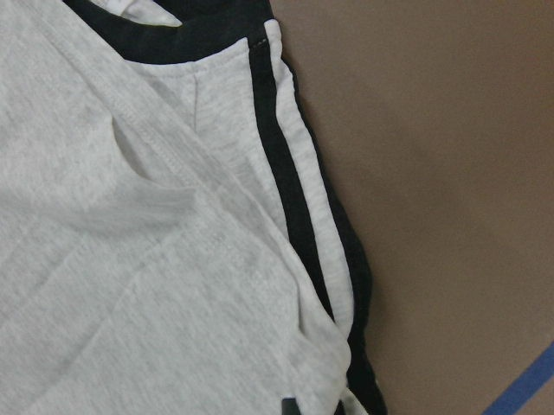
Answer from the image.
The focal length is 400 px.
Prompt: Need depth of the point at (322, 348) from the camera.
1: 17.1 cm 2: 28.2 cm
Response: 1: 17.1 cm

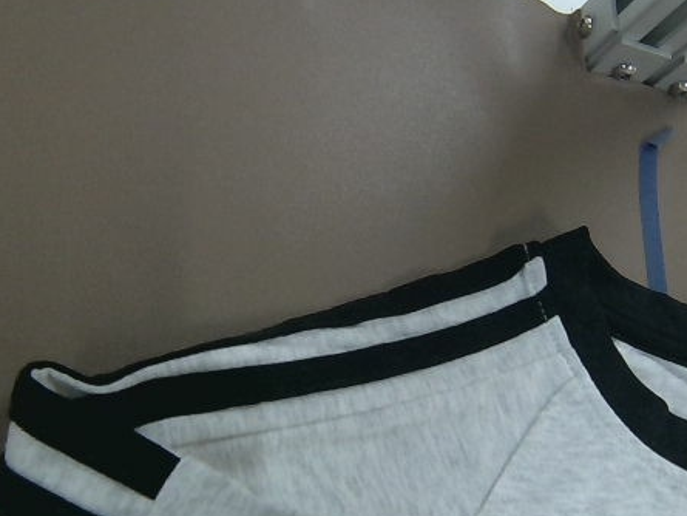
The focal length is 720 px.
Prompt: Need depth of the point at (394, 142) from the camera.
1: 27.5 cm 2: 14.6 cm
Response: 1: 27.5 cm

